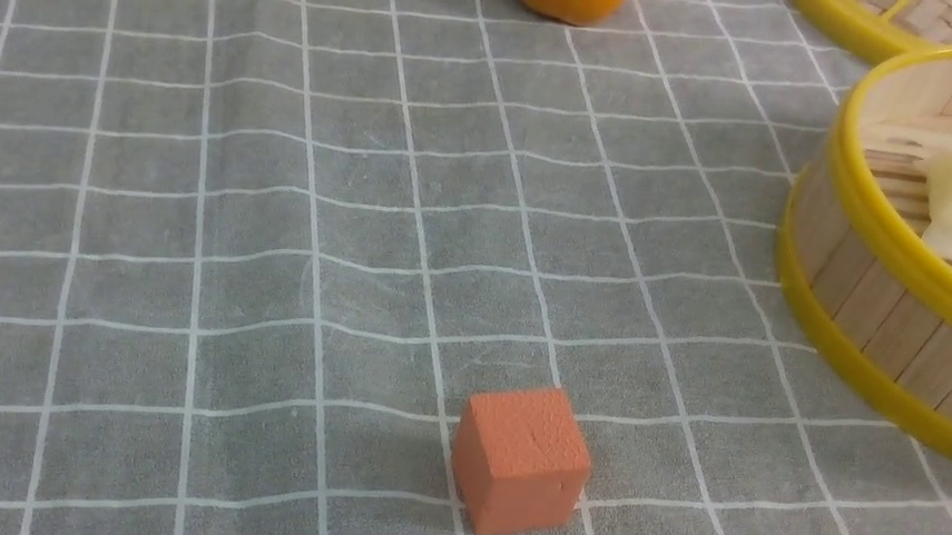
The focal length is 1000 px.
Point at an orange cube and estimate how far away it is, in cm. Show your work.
Pixel: (519, 448)
Edges: (512, 392), (530, 529)
Size in pixels = sqrt((530 - 512)^2 + (529 - 392)^2) = 138 px
Real size: about 4.8 cm
Distance = focal length * real size / size in pixels = 1000 * 4.8 / 138 = 34.8 cm
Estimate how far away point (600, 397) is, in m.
0.39
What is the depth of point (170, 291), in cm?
39.8
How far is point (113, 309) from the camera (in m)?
0.39
